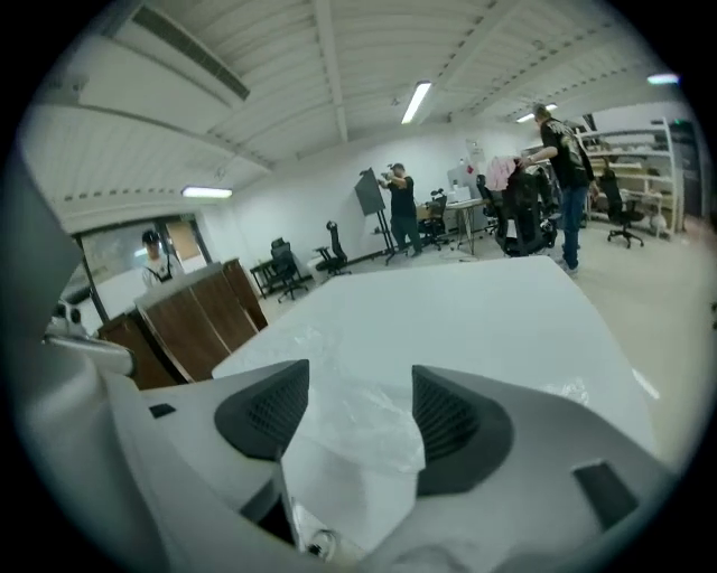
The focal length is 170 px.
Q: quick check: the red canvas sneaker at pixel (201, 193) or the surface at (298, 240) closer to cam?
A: Red canvas sneaker not visible
Q: Estimate the camera's range to the surface at (317, 181). No need to be exact. Spell it out.
A: Eleven feet
Q: Where in the image can you see any bag?
A: (356, 431)
